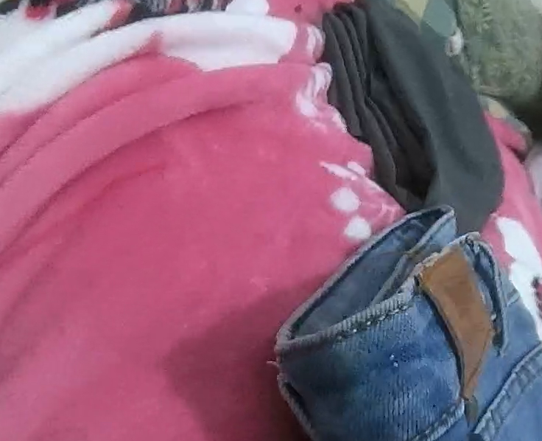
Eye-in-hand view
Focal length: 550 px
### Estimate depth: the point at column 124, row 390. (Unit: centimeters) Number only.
12.6

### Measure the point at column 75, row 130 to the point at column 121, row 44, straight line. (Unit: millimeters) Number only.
42

